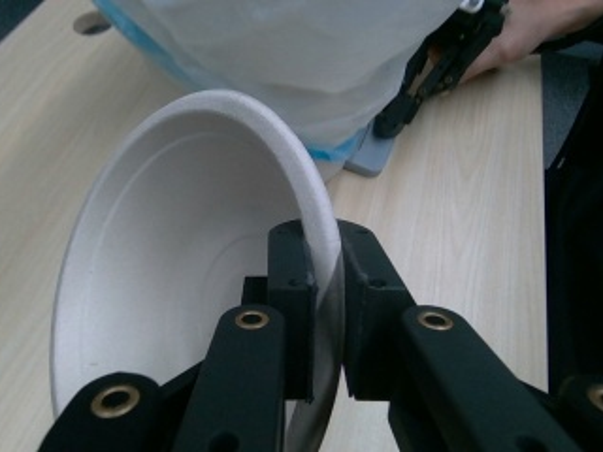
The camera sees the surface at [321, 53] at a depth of 0.215 metres.
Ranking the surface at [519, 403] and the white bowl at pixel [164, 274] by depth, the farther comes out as the white bowl at pixel [164, 274].
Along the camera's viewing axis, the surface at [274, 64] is 0.227 metres out.
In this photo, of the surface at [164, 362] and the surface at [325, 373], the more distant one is the surface at [164, 362].
